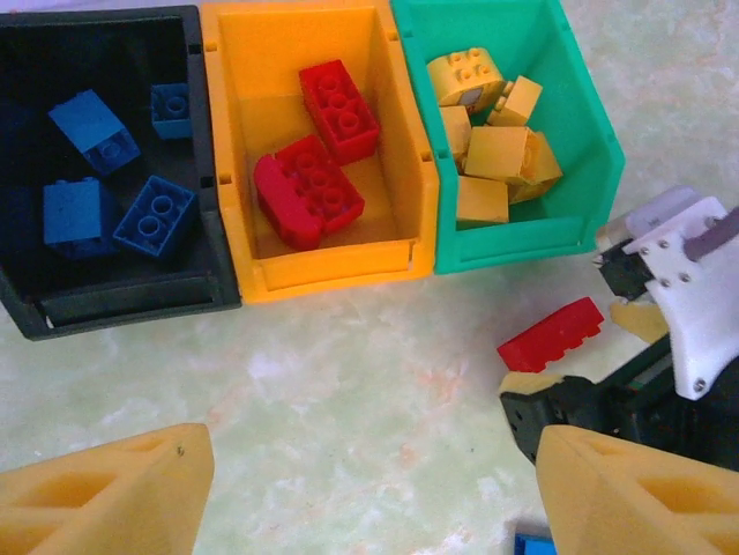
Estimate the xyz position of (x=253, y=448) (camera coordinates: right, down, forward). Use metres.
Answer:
(-0.071, 0.105, 0.277)

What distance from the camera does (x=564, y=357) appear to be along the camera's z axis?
0.318m

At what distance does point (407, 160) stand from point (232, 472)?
217 millimetres

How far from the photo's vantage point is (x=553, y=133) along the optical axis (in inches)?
12.78

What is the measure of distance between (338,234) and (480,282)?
0.354 ft

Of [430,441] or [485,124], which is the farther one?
[485,124]

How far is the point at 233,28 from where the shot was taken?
28.3 centimetres

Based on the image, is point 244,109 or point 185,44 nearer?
point 185,44

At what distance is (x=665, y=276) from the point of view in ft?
0.579

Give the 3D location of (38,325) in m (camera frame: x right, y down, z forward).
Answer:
(-0.183, 0.027, 0.248)

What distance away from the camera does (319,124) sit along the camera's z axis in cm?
31.6

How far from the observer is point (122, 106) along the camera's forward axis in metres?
0.328

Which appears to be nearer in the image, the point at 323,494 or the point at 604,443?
the point at 604,443

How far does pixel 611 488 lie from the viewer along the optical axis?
0.216 ft

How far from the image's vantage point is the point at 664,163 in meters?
0.379

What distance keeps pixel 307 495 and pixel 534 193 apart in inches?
10.32

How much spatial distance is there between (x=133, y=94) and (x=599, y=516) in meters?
0.362

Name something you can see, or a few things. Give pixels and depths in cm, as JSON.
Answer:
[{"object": "yellow-orange bricks", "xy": [492, 150], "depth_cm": 29.8}, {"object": "orange bin", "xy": [335, 272], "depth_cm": 27.8}, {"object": "blue bricks", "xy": [150, 214], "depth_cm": 29.6}]
